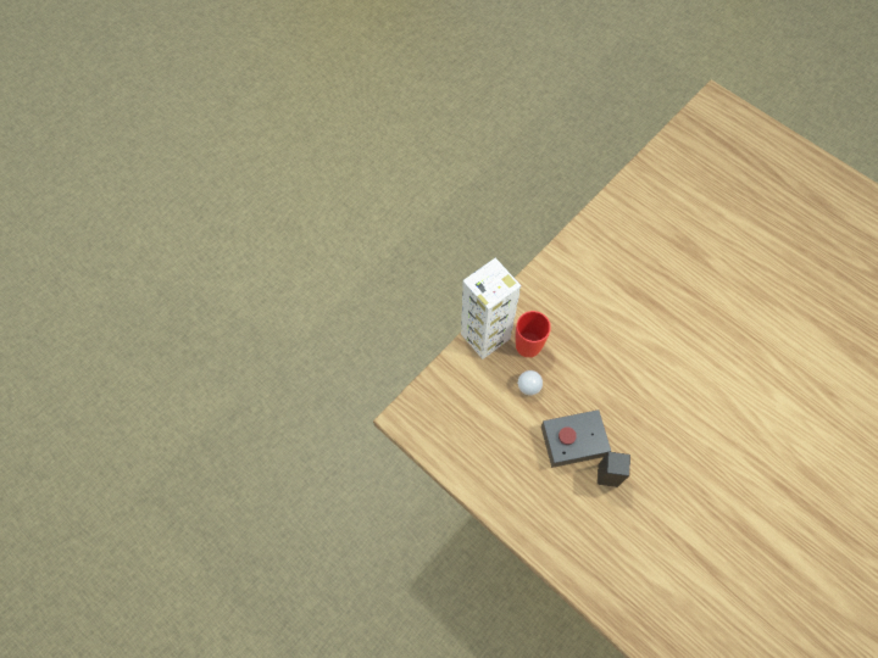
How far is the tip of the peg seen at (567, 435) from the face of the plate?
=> 0.9 centimeters
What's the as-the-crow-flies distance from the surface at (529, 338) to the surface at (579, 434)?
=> 18.6 centimeters
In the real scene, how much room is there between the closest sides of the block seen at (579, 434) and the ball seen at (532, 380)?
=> 4.9 centimeters
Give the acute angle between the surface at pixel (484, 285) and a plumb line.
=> 90 deg
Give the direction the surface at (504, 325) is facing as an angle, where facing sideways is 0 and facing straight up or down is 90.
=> 0 deg
